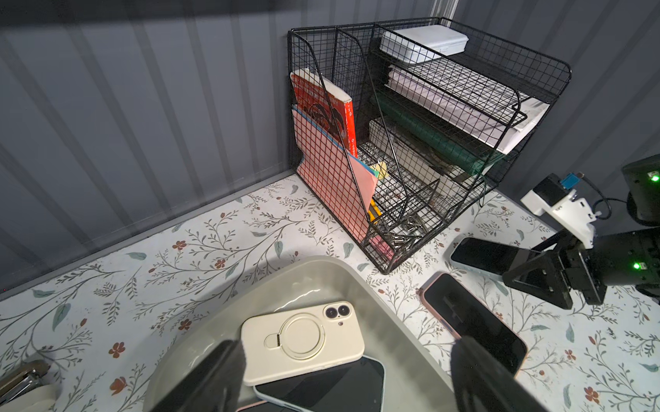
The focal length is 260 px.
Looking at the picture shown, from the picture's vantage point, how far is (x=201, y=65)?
1.219 ft

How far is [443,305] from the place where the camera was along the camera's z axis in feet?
1.28

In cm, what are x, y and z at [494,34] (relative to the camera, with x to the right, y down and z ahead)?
(35.1, -34.3, 53.4)

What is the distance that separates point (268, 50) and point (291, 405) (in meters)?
0.46

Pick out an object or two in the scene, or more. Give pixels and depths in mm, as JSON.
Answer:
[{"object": "cream phone", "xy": [301, 340], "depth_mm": 330}]

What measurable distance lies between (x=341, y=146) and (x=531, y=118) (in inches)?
12.48

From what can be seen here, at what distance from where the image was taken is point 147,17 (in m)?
0.31

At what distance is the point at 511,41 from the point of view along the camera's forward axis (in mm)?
514

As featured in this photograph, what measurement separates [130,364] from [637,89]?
0.83 m

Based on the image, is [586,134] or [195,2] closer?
[195,2]

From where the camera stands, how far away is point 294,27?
0.41 metres

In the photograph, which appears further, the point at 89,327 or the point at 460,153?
the point at 460,153

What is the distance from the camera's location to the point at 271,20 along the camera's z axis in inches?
15.34

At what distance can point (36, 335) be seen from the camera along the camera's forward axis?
1.108 ft

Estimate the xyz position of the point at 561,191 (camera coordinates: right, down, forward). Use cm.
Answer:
(28.9, -1.7, 30.8)

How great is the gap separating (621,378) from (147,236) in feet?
2.45

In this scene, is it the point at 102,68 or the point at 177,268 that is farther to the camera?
the point at 177,268

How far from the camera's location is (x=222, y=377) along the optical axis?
83 millimetres
